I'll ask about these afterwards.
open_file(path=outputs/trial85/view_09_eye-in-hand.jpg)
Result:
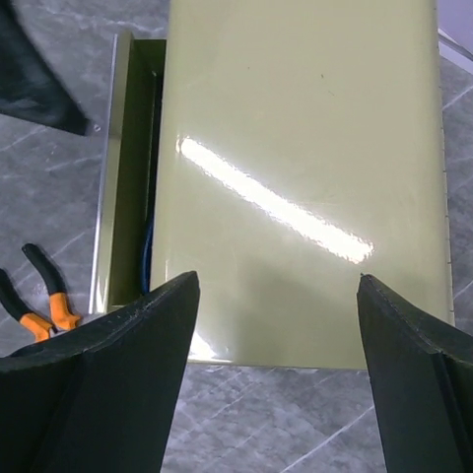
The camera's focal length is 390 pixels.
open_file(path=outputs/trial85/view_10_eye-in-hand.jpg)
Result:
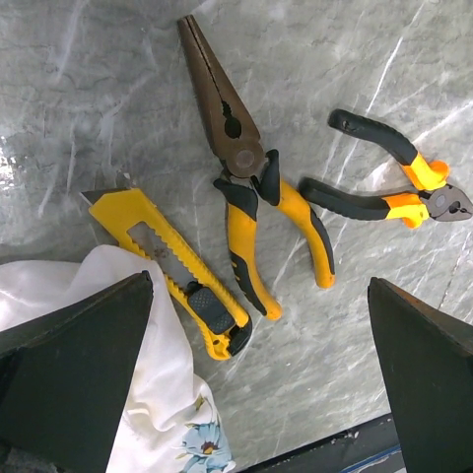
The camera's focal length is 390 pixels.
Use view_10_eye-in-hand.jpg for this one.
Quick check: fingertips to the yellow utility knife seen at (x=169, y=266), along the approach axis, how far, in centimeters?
2.9
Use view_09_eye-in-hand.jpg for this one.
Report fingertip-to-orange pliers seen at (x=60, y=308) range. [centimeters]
29.6
